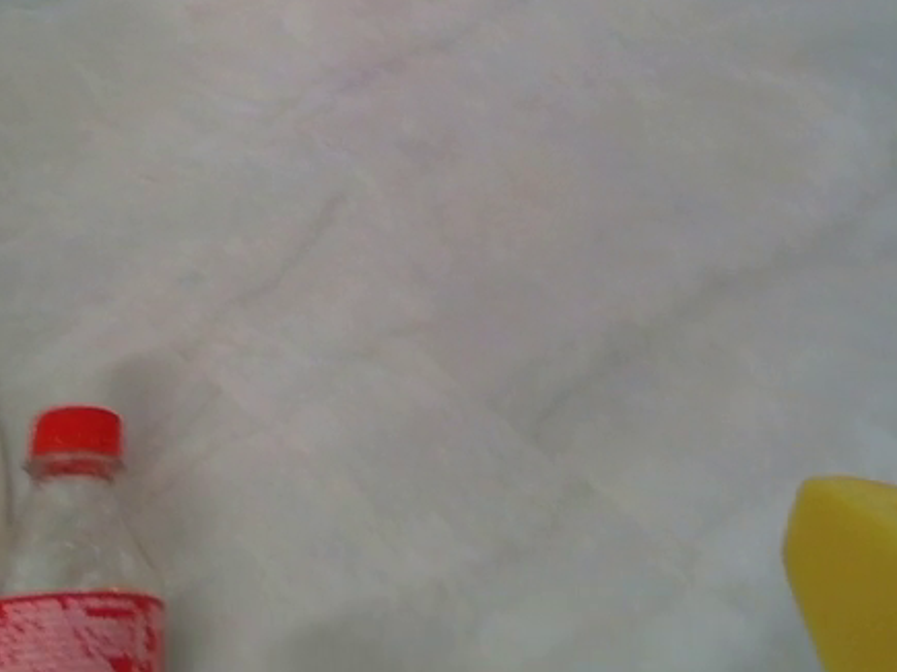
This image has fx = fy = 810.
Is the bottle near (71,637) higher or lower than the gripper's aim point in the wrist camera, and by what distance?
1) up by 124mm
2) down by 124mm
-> 2)
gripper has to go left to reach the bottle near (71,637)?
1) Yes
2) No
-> 1)
